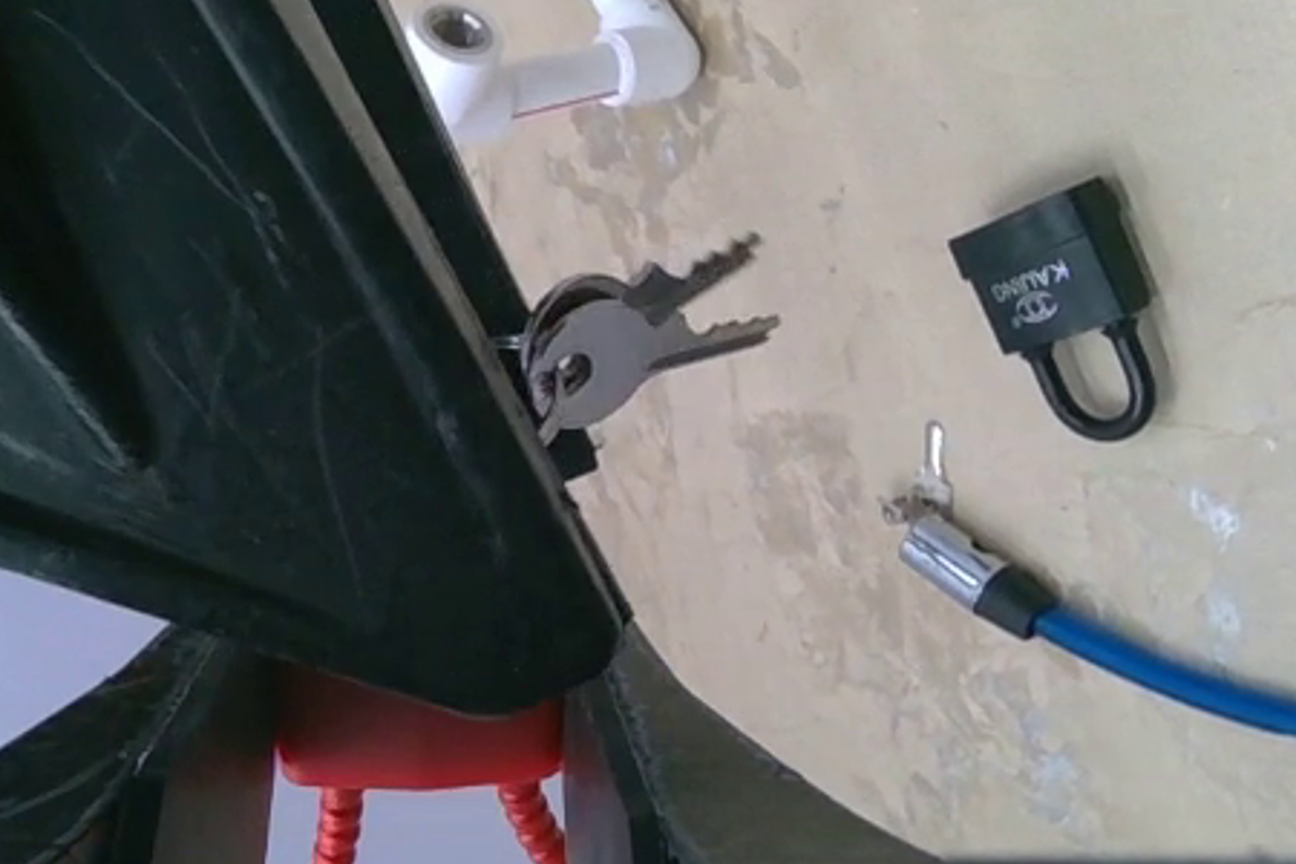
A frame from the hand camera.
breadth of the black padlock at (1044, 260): 50 millimeters
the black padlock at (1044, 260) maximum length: 87 millimeters
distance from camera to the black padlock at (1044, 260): 422 millimeters
